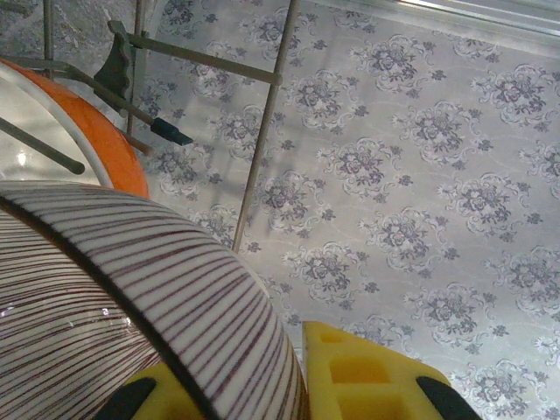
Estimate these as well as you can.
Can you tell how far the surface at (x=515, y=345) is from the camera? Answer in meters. ~0.330 meters
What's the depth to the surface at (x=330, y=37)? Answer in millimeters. ~370 millimeters
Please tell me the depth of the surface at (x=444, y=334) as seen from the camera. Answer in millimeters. ~339 millimeters
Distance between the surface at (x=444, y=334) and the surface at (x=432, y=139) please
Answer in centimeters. ~19.8 centimeters
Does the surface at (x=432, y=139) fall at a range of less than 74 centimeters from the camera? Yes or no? yes
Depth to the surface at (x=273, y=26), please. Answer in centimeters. ~37.9 centimeters
